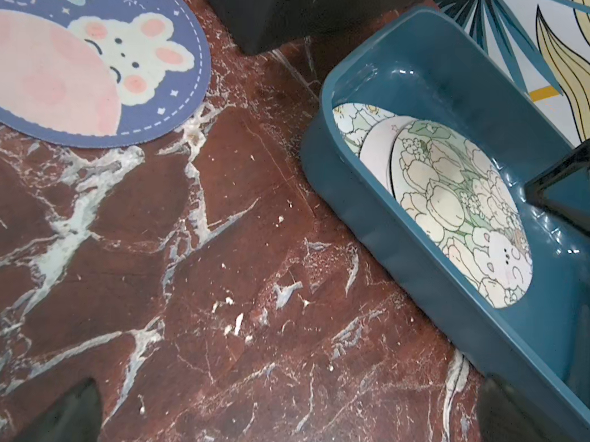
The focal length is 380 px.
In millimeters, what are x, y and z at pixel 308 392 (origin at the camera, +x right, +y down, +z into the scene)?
(8, 100, 255)

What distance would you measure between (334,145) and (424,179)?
0.482 feet

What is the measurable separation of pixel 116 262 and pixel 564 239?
0.45 metres

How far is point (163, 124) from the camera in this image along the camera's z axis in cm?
26.8

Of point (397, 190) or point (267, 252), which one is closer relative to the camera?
point (267, 252)

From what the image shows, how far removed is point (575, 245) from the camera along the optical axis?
1.426 feet

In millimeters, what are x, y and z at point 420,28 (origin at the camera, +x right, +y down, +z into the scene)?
(127, -185, 372)

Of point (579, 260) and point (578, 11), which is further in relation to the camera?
point (578, 11)

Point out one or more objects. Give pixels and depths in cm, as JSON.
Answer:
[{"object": "box", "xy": [393, 249], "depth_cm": 27.7}]

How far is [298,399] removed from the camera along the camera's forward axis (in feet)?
0.82

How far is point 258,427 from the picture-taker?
234mm

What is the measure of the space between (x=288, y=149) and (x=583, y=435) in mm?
272

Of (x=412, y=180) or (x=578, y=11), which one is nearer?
(x=412, y=180)

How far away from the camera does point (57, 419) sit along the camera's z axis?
3.24 inches

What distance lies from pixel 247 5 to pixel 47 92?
15.9 centimetres

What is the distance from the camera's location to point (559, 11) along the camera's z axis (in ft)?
1.62

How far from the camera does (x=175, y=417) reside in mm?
216

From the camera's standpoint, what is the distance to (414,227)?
0.24 m
